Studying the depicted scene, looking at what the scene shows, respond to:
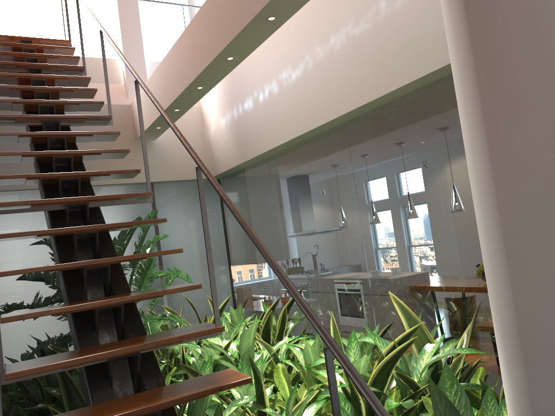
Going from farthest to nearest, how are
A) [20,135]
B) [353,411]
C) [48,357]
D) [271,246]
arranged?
1. [271,246]
2. [20,135]
3. [353,411]
4. [48,357]

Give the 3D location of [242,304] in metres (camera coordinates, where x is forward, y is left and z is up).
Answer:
(5.28, 0.37, -1.04)

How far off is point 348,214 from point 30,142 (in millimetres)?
2175

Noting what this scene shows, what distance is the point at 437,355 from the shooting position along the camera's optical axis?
2.23 m

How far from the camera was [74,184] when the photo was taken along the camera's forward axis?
2862mm

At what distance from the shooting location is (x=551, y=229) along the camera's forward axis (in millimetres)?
1307

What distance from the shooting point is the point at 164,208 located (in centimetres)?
521

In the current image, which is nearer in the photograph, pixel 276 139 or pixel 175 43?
pixel 175 43

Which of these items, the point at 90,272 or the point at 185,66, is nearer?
the point at 90,272

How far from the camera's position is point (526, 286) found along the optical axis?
134 cm

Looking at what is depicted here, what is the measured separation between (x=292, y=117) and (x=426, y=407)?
2404 millimetres

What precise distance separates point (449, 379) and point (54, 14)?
21.1 ft

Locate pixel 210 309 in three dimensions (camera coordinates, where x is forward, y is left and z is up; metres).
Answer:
(5.32, 0.73, -1.11)

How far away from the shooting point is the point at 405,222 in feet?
10.0

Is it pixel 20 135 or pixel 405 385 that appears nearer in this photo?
pixel 405 385

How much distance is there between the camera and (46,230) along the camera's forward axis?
2.22 meters

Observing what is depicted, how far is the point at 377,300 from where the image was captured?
3354mm

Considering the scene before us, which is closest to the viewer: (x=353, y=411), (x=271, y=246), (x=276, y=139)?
(x=353, y=411)

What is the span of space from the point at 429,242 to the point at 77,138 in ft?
7.55

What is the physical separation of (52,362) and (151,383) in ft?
1.17

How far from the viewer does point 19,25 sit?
595 centimetres

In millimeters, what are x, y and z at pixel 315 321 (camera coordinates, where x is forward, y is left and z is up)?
(1376, -107, -320)

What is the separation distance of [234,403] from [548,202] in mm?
1607
